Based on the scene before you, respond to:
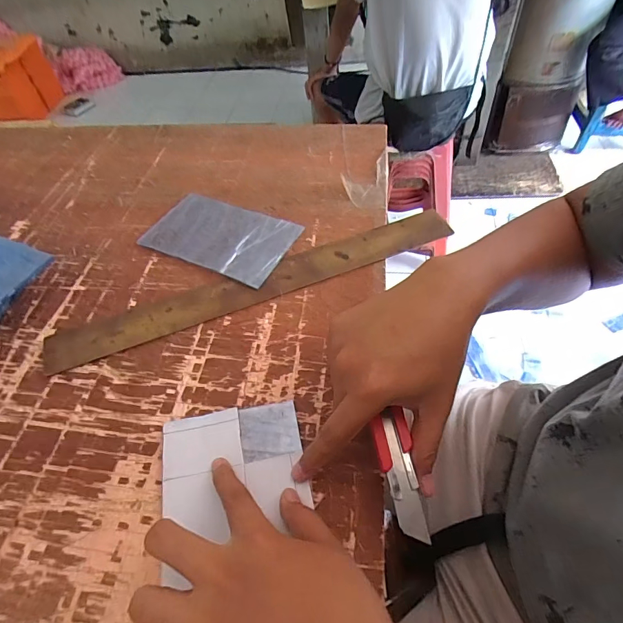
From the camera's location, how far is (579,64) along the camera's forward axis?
1879 mm

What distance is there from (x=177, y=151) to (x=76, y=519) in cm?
49.9

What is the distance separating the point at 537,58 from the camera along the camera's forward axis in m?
1.79

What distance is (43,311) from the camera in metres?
0.42

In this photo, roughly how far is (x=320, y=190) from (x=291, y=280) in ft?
0.54

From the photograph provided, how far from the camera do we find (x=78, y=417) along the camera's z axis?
0.34m

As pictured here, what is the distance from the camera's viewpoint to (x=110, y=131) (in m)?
0.66

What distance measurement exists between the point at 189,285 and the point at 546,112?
2268 mm

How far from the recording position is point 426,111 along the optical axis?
1.10 meters

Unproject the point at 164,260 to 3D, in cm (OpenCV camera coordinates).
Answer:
(-16.7, -5.9, 45.2)

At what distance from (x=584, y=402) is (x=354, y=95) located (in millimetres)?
1337

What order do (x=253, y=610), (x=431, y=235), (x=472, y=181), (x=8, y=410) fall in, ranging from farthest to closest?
(x=472, y=181) → (x=431, y=235) → (x=8, y=410) → (x=253, y=610)

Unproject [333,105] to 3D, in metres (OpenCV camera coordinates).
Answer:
(0.081, -0.741, 1.428)

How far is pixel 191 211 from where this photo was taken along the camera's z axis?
0.50m

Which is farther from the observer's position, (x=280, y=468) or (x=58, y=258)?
(x=58, y=258)

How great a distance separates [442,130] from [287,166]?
0.77 metres

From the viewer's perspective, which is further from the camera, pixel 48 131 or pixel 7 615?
pixel 48 131

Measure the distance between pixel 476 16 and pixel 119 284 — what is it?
110.7cm

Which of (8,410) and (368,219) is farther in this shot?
(368,219)

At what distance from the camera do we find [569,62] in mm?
1829

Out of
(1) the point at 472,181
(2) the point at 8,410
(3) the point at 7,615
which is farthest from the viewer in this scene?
(1) the point at 472,181

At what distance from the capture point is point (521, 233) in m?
0.37

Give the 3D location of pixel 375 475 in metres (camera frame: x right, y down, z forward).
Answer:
(0.049, 0.124, 0.302)
